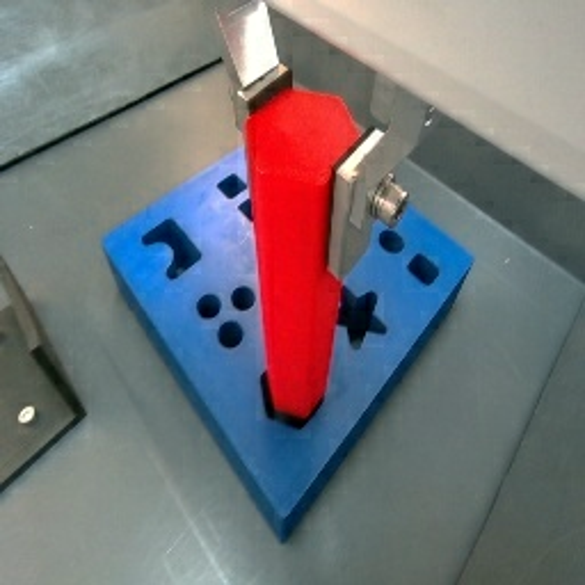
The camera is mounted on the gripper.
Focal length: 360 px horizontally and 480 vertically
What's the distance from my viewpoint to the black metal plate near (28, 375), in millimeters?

about 289 mm

